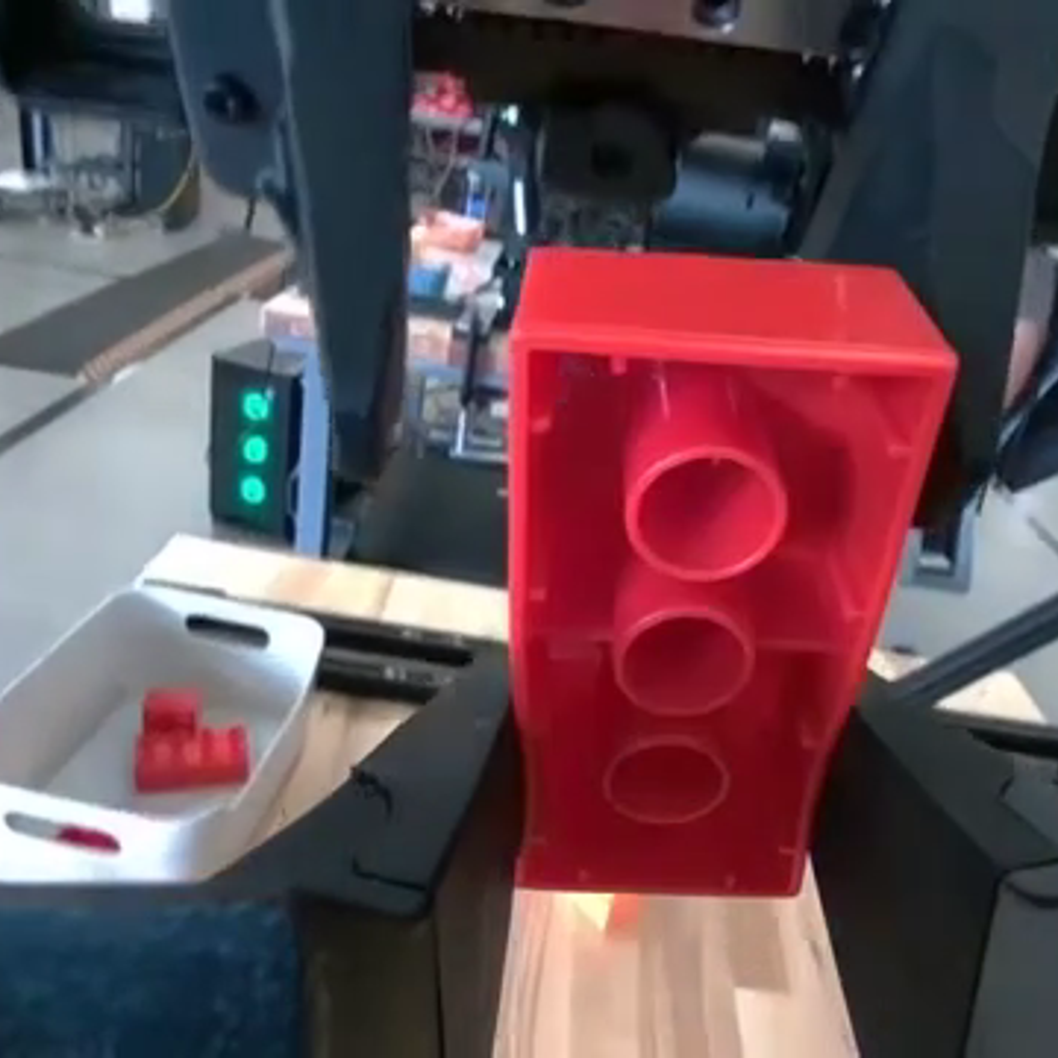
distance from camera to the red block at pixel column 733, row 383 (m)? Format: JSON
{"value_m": 0.075}

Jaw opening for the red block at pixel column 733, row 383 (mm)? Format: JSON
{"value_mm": 32}

